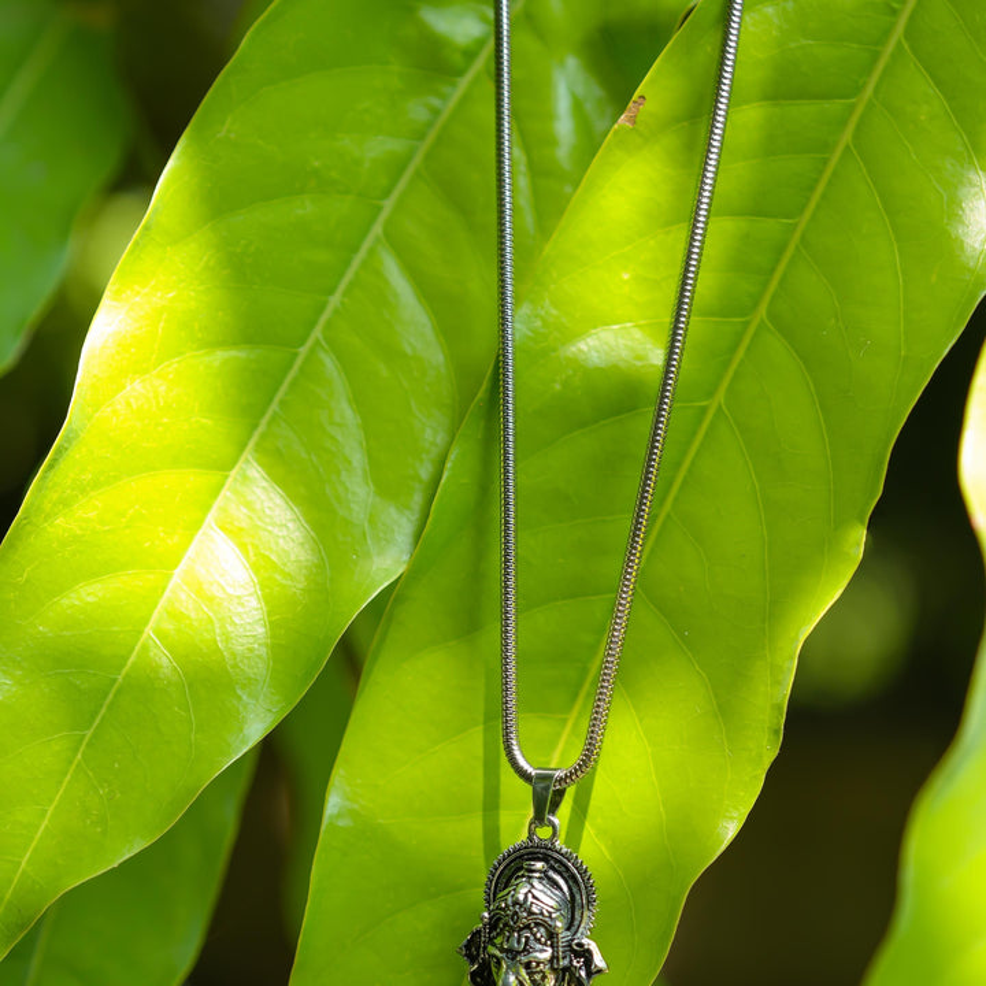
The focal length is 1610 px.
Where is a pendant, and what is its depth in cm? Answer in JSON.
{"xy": [536, 916], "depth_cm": 29.5}
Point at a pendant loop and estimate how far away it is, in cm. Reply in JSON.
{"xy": [545, 799], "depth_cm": 29.9}
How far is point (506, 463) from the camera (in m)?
0.304
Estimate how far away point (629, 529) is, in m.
0.304
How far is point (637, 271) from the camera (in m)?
0.300
